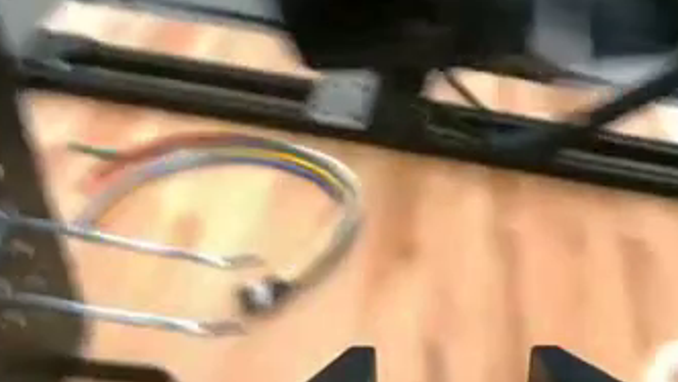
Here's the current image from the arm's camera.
Input: Give the depth of the spot at column 656, row 305 relative to the camera. Report lengths in m.
Output: 0.533
Input: Would you say the spot at column 378, row 333 or the spot at column 676, row 266 is farther from the camera?
Output: spot at column 676, row 266
Input: Which of these two is further from the camera: the spot at column 542, row 274, the spot at column 248, row 78?
Output: spot at column 248, row 78
Input: Do you think the spot at column 143, row 97 or the spot at column 593, row 329 is closer to the camera?
Output: spot at column 593, row 329
